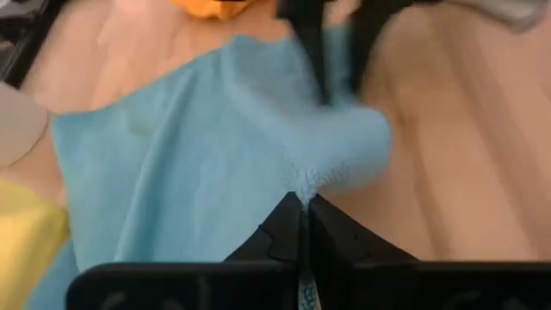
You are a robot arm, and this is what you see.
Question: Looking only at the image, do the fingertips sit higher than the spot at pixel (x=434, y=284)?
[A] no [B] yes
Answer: [B] yes

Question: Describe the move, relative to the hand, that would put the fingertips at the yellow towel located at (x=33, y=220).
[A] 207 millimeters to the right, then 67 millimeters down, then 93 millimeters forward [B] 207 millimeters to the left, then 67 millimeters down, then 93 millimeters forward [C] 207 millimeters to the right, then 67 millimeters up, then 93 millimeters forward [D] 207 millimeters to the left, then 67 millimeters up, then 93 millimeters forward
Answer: [B] 207 millimeters to the left, then 67 millimeters down, then 93 millimeters forward

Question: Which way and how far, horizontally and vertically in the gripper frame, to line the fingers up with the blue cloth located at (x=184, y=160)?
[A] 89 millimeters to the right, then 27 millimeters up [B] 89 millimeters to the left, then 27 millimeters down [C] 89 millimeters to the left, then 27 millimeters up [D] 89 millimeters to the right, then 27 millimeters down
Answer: [B] 89 millimeters to the left, then 27 millimeters down

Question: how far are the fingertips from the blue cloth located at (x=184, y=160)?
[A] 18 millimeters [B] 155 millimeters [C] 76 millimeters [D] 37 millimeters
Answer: [B] 155 millimeters

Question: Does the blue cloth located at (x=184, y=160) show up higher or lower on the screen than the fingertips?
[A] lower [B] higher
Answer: [B] higher

